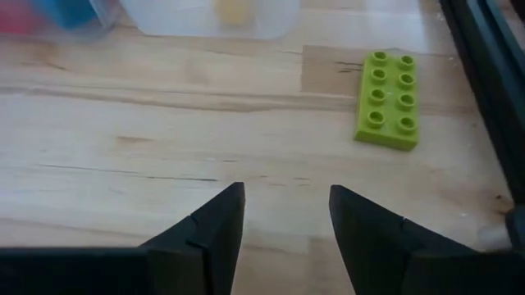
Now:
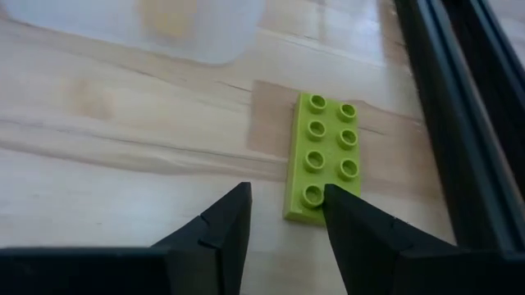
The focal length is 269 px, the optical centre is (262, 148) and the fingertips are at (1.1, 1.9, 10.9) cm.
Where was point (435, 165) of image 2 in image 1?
[472, 89]
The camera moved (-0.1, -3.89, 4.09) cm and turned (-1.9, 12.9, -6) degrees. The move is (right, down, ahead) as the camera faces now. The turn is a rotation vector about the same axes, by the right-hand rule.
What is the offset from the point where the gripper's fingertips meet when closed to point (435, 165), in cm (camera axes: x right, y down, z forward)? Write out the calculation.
In image 1: (472, 89)
Lens distortion: small
Corrected for the turn = (472, 89) rotated by (1.9, -12.9, 6) degrees = (393, 105)
Shift in y = 105 - 165 = -60 px
Pixels from centre = 105 - 148 = -43 px
Depth = (focal length · move down - pixels from centre · move ahead) / shift = (269 · (-3.89) - (-43) · 4.09) / (-60) = (-1046.41 - (-175.87)) / (-60) = -870.54 / (-60) = 14.5 cm
Right of the camera = (x - centre x) · depth / focal length = (435 - 262) · 14.5 / 269 = 9.3 cm
Down from the camera = (y - centre y) · depth / focal length = (165 - 148) · 14.5 / 269 = 0.9 cm
Offset = (right, down, depth) - fingertips = (9.3, 0.9, 14.5) - (1.1, 1.9, 10.9) = (8.2, -1.0, 3.6) cm
Is that point where the fingertips would close? no
